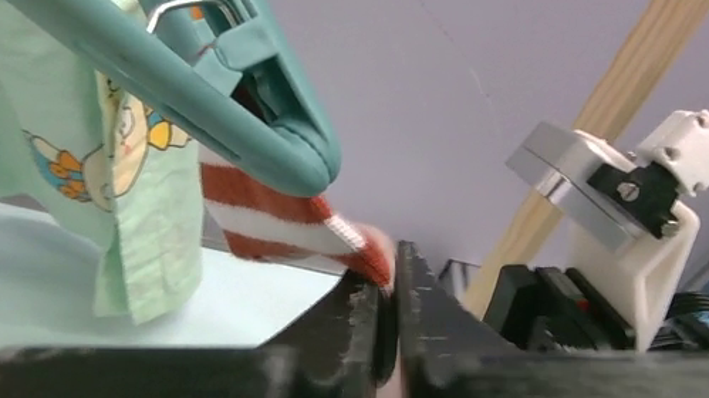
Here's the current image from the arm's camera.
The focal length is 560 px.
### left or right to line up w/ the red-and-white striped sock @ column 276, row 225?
Left

